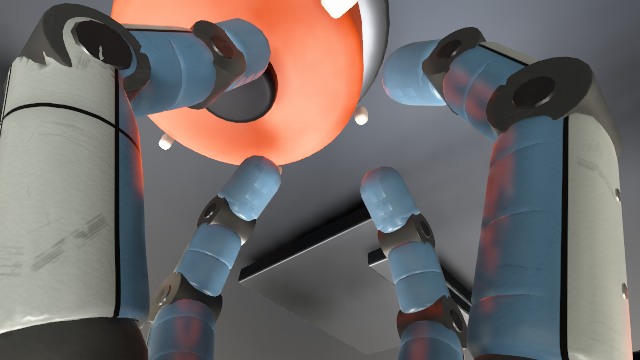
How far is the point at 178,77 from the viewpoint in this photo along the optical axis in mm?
79

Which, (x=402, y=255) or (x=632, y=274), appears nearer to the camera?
(x=402, y=255)

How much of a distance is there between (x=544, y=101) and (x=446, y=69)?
31 millimetres

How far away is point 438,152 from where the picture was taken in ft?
0.765

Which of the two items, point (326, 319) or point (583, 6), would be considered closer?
point (583, 6)

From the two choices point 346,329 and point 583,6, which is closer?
point 583,6

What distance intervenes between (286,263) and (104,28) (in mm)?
245

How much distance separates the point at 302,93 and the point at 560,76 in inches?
3.72

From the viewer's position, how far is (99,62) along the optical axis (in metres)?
0.061

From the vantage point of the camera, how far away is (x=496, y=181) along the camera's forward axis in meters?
0.062

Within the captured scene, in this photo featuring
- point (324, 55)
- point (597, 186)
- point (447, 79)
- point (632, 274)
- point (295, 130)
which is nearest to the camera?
point (597, 186)

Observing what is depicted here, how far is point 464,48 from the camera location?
9.2cm

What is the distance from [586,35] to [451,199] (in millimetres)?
121

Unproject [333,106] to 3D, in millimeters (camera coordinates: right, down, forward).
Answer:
(5, -29, 148)

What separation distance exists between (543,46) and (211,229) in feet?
0.575

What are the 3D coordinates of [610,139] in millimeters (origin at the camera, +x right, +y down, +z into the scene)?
(47, -6, 61)

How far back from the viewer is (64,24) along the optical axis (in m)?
0.061

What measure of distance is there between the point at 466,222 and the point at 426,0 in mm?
164

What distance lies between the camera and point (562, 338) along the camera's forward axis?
0.141 feet

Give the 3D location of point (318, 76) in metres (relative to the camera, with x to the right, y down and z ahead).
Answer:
(-0.001, -0.038, 0.140)

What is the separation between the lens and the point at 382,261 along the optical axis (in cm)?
26.3

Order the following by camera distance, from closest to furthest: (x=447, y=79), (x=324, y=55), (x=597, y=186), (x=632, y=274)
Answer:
1. (x=597, y=186)
2. (x=447, y=79)
3. (x=324, y=55)
4. (x=632, y=274)

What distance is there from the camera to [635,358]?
0.595ft
